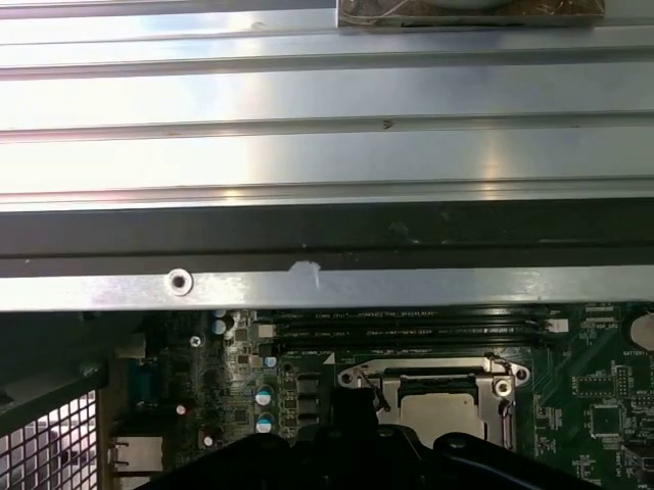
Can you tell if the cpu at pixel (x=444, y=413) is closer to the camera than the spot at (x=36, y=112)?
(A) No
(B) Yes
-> B
